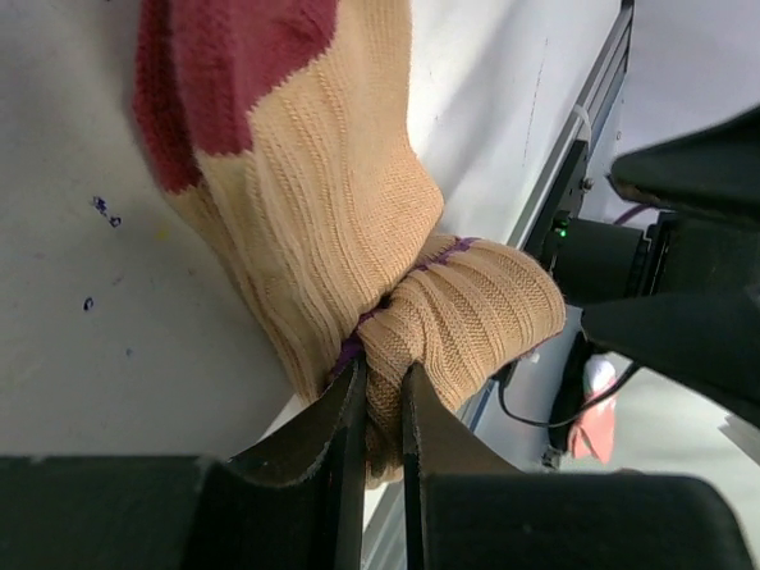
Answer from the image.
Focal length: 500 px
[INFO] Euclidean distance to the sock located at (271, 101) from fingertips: 0.082 m
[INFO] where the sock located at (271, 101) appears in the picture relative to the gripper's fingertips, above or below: above
